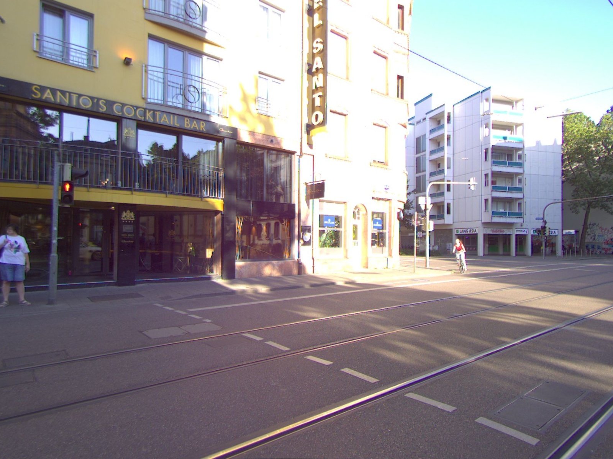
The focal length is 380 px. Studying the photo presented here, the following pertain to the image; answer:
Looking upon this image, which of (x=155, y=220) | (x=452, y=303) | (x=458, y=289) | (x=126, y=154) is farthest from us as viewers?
(x=155, y=220)

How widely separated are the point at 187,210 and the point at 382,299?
10.3m

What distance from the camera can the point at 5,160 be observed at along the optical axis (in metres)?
9.63

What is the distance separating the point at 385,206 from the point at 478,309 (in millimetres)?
12309

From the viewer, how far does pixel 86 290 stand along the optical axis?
9.84m

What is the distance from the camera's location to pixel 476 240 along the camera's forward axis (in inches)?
1749

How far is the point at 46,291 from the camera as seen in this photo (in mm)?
8455

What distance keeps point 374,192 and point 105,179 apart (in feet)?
41.2

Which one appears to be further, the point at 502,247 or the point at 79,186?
the point at 502,247

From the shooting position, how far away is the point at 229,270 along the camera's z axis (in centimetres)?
1331

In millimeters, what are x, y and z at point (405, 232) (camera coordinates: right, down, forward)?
(15119, 439, 58430)

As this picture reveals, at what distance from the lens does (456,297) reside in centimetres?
979

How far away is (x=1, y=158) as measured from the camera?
955 centimetres

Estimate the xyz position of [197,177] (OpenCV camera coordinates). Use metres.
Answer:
(-3.84, -1.78, 13.16)

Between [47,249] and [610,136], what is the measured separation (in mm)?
60954

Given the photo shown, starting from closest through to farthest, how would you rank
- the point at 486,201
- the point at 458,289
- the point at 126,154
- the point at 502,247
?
the point at 126,154, the point at 458,289, the point at 486,201, the point at 502,247

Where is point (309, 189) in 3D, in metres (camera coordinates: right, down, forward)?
(0.13, -1.60, 15.88)

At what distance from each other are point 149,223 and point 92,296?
39.6 feet

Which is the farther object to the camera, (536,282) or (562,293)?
(536,282)

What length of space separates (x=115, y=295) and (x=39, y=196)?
3630 millimetres

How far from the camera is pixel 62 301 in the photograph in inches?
335

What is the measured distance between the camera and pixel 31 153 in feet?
32.9

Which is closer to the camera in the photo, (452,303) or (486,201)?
(452,303)
